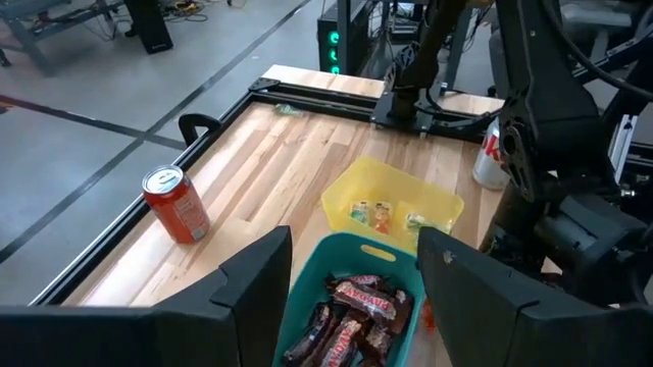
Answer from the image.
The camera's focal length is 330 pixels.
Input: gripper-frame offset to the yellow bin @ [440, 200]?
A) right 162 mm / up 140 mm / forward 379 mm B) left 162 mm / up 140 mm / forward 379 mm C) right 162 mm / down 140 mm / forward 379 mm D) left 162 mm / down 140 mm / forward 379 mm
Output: C
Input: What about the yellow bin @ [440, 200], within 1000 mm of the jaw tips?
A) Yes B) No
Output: A
